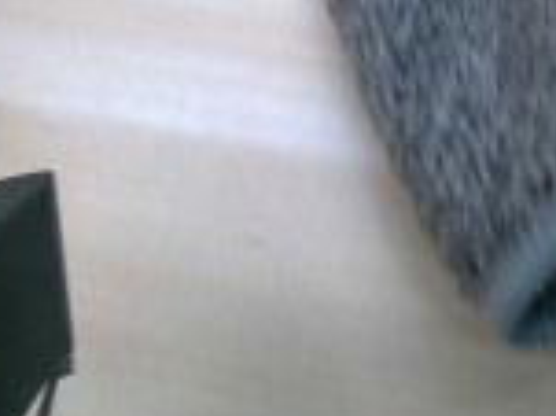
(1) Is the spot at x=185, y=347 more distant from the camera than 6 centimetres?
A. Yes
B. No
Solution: A
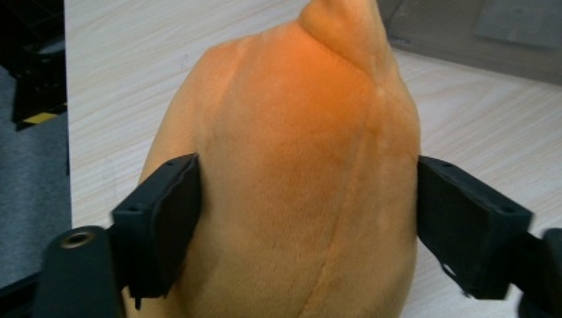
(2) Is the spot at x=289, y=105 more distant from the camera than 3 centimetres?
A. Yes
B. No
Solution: A
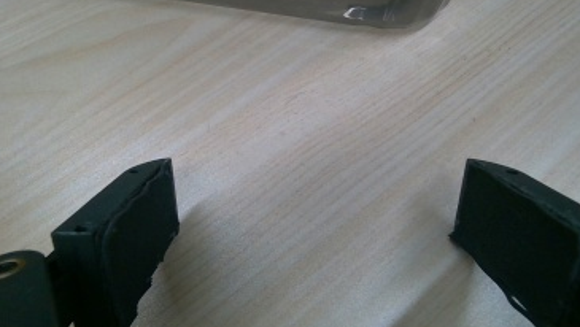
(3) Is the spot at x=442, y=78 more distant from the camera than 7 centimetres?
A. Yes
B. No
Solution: A
